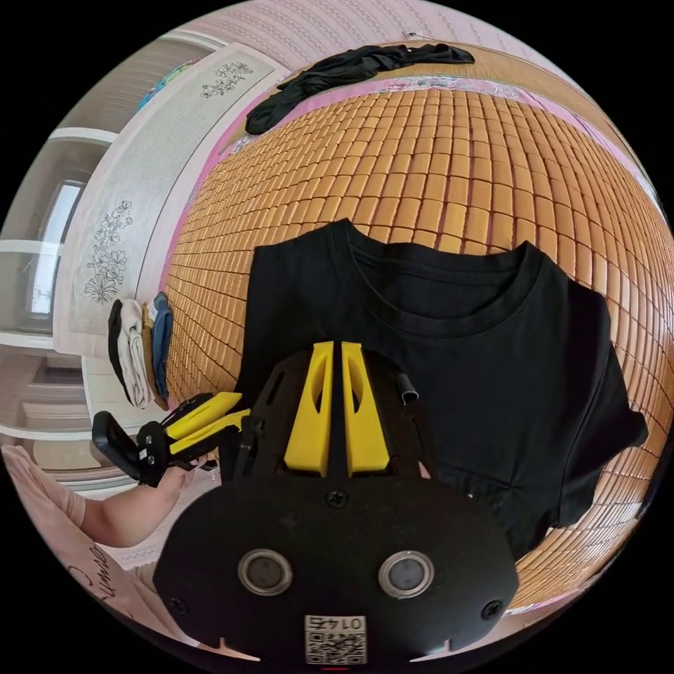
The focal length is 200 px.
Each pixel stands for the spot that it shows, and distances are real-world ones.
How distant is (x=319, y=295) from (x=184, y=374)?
0.52 m

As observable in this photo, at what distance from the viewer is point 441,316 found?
168 millimetres

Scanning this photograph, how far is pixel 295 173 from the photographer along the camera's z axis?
29.3cm

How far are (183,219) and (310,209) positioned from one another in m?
0.90

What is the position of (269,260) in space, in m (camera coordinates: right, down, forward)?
(-0.106, -0.130, 0.277)

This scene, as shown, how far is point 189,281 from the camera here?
50.1 cm

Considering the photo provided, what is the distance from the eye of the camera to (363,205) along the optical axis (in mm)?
218

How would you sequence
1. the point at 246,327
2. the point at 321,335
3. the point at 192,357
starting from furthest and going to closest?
the point at 192,357, the point at 246,327, the point at 321,335

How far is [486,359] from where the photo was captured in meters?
0.15

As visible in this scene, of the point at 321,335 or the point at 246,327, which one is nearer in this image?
the point at 321,335

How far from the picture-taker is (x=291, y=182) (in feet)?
0.96

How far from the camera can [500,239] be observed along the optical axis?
13.9 cm

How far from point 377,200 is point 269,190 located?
268 millimetres

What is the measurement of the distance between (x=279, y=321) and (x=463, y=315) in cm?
22.2

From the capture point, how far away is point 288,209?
285mm

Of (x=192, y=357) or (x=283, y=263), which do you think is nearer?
(x=283, y=263)

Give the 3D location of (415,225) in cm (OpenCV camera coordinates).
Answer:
(8.5, -13.2, 18.6)

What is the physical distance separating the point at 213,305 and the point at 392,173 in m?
0.43

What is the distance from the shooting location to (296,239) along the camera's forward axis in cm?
25.5

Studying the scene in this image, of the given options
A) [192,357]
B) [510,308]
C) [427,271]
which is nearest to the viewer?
[510,308]

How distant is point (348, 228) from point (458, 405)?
0.23m

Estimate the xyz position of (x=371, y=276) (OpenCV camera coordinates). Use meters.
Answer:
(0.035, -0.073, 0.203)

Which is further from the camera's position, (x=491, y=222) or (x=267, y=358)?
(x=267, y=358)
